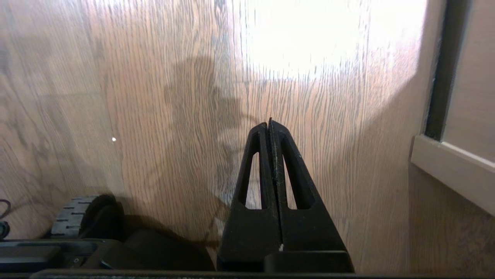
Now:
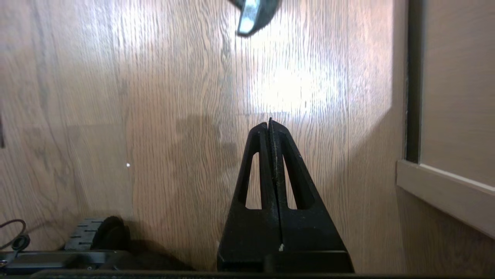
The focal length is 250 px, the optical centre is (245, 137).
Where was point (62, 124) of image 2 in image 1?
[31, 93]
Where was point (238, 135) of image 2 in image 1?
[236, 106]
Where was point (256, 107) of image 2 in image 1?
[257, 73]
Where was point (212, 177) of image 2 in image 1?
[208, 152]
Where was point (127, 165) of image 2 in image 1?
[113, 139]
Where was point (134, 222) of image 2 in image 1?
[127, 198]
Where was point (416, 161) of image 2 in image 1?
[437, 138]
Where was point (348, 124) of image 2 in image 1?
[363, 93]
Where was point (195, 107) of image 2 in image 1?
[185, 73]
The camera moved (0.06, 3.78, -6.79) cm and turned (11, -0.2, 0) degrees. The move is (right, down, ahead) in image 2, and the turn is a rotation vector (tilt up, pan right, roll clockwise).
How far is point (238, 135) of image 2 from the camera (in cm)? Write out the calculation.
Match in image 1: (236, 106)
Lens distortion: small
Without the rotation = (236, 106) rotated by (-11, 0.2, 0) degrees = (237, 154)
Parallax in y = 154 - 135 = 19 px
Pixels from centre = 154 - 137 = 17 px
Depth = (focal length * move down - pixels from centre * move ahead) / parallax = (250 * 3.78 - 17 * (-6.79)) / 19 = (945 - (-115.43)) / 19 = 1060.43 / 19 = 55.8 cm
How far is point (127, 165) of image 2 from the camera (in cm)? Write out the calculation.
Match in image 1: (113, 139)
Lens distortion: small
Without the rotation = (113, 139) rotated by (-11, 0.2, 0) degrees = (111, 188)
Parallax in y = 188 - 165 = 23 px
Pixels from centre = 188 - 137 = 51 px
Depth = (focal length * move down - pixels from centre * move ahead) / parallax = (250 * 3.78 - 51 * (-6.79)) / 23 = (945 - (-346.29)) / 23 = 1291.29 / 23 = 56.1 cm
